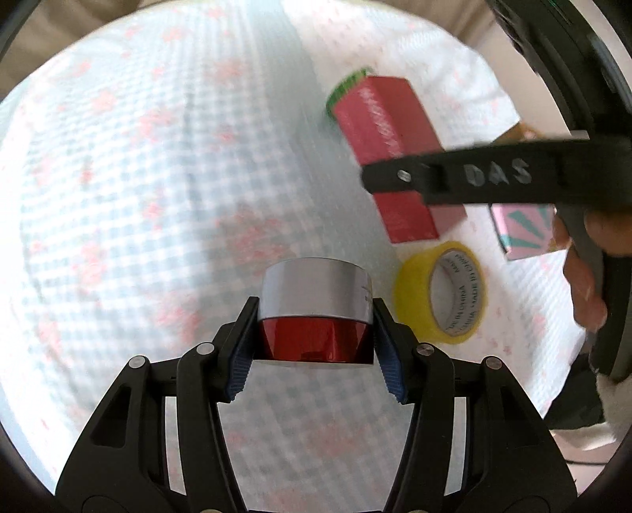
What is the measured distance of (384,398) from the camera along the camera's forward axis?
0.180m

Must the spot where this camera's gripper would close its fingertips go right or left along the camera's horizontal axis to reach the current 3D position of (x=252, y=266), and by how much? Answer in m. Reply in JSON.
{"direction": "left", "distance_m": 0.050}

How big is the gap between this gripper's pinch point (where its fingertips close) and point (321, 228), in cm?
8.9

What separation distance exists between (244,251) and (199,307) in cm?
5.7

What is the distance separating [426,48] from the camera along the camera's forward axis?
35.5 cm

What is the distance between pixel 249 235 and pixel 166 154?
0.376ft

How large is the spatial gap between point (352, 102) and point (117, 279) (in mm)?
218

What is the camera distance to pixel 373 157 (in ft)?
0.435

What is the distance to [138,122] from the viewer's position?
18.1 cm

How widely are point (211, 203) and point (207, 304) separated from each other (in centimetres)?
8.1

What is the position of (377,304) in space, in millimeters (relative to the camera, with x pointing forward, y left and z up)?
(107, -28, -28)

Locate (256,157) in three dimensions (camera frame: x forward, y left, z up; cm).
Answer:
(20.6, 5.4, 7.7)

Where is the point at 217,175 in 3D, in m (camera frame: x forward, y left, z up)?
(0.193, 0.086, 0.059)

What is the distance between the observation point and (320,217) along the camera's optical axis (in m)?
0.209

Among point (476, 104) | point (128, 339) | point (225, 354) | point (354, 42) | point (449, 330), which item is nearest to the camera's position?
point (225, 354)

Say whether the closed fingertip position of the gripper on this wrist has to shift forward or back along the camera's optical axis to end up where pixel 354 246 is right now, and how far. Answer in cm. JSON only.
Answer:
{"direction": "forward", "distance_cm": 8.0}

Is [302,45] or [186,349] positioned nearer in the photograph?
[186,349]

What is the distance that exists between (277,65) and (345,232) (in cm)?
22.4

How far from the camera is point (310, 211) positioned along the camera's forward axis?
20.7 cm

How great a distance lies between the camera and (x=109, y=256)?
0.495 feet

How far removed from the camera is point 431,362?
2.64 inches

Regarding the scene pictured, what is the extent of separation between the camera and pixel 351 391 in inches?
6.95

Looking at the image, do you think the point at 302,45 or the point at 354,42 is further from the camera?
the point at 354,42

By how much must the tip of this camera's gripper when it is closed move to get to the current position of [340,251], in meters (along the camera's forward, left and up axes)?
(0.075, -0.020, 0.027)

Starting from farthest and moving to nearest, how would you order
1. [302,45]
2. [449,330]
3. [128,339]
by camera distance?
1. [302,45]
2. [449,330]
3. [128,339]

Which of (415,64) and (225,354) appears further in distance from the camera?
(415,64)

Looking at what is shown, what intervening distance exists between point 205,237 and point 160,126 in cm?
13.3
